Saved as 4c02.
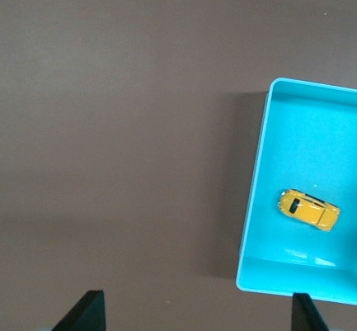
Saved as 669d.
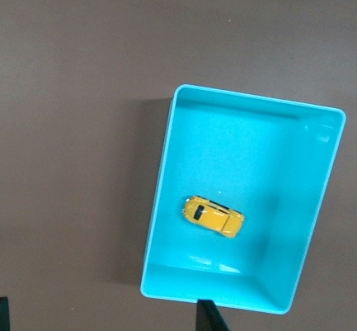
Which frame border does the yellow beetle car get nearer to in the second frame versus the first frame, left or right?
left
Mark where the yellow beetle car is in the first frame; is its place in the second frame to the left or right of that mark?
left
